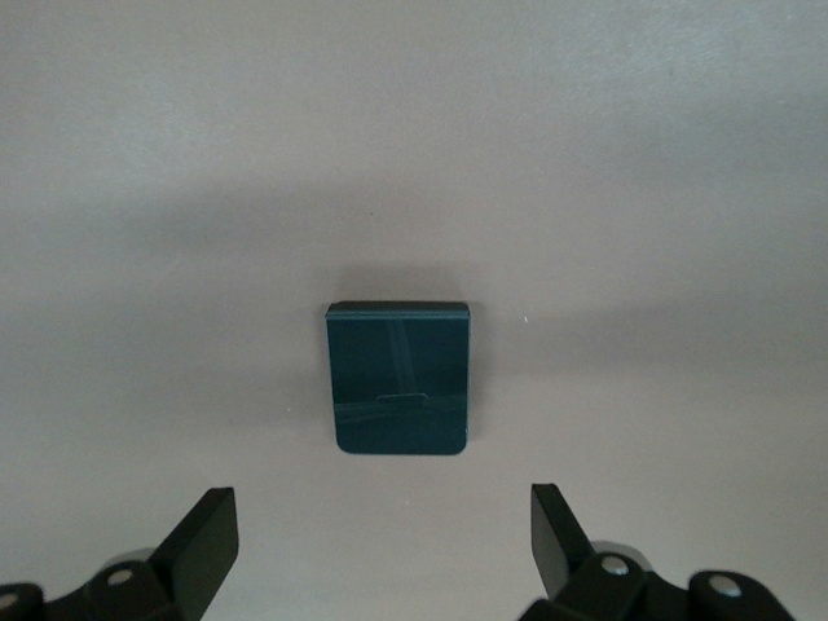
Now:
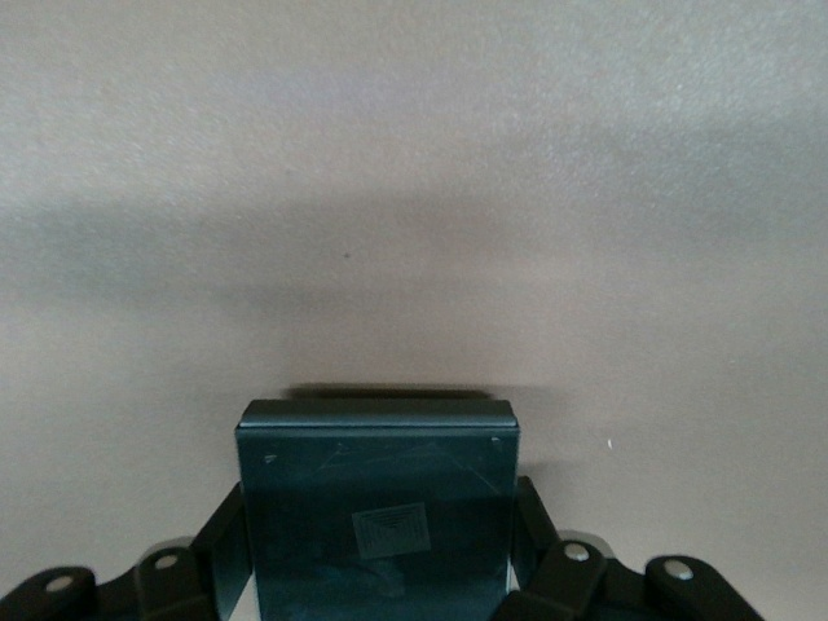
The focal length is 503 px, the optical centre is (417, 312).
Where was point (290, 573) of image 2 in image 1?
[346, 388]
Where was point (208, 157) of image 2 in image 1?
[293, 160]
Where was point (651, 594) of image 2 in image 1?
on the gripper
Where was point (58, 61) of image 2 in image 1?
[212, 112]
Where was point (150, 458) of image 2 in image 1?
[260, 336]
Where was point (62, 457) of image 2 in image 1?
[209, 337]
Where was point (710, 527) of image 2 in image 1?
[589, 368]
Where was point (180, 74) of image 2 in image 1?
[278, 116]
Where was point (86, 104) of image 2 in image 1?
[226, 134]
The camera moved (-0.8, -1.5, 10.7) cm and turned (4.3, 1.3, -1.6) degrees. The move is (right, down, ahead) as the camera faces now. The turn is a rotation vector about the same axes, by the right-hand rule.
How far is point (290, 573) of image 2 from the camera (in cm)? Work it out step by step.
In image 1: (346, 388)
Lens distortion: small
Corrected for the turn = (346, 388) rotated by (-4.3, -1.3, 1.6) degrees = (331, 425)
Shift in y = 425 − 573 = -148 px
Pixels from centre = 425 − 312 = 113 px
Depth = (focal length × move down − pixels from centre × move ahead) ÷ shift = (503 × (-1.5) − 113 × 10.7) ÷ (-148) = (-754.5 − 1209.1) ÷ (-148) = -1963.6 ÷ (-148) = 13.3 cm
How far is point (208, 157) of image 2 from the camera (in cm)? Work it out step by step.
In image 1: (293, 160)
Lens distortion: small
Corrected for the turn = (293, 160) rotated by (-4.3, -1.3, 1.6) degrees = (287, 196)
Shift in x = 287 − 208 = 79 px
Pixels from centre = 287 − 417 = -130 px
Depth = (focal length × move right − pixels from centre × move ahead) ÷ shift = (503 × (-0.8) − (-130) × 10.7) ÷ 79 = (-402.4 − (-1391)) ÷ 79 = 988.6 ÷ 79 = 12.5 cm
